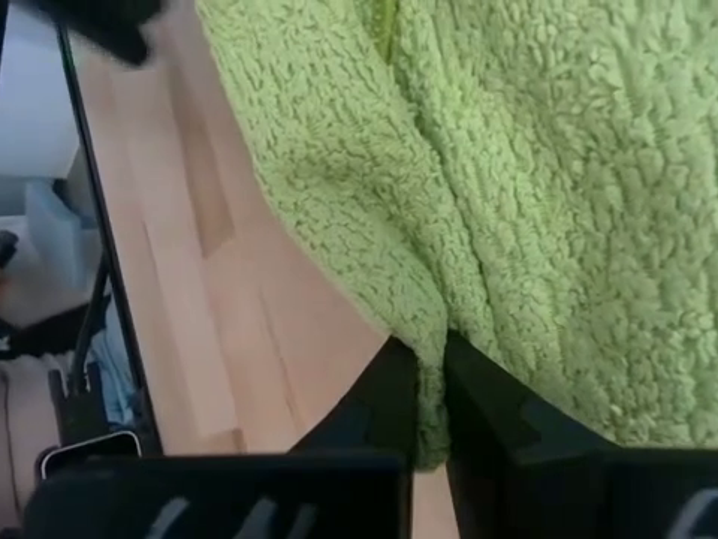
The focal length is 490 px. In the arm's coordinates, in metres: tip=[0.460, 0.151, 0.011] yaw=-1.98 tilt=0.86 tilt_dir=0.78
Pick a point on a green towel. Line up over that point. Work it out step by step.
Green towel: pixel (422, 324)
Spot straight below the gripper: (458, 346)
Gap right in the picture ≈ 0.005 m, ignoring height (the point only appears left of the landing spot because of the viewpoint)
Gap up in the picture ≈ 0.009 m
Picture right, in the arm's axes = (cos(yaw), sin(yaw)) = (cos(-1.98), sin(-1.98)) = (-0.398, -0.917)
Picture up, in the arm's axes = (-sin(yaw), cos(yaw)) = (0.917, -0.398)
Move = gap right × picture right + gap up × picture up = 0.005 × (-0.398, -0.917) + 0.009 × (0.917, -0.398) = (0.006, -0.008) m
New position = tip + move = (0.460, 0.151) + (0.006, -0.008) = (0.466, 0.143) m
Distance to move = √(0.006² + (-0.008)²) = 0.010 m
Lined up to begin with (within 0.02 m)? 0.010 < 0.02, so yes
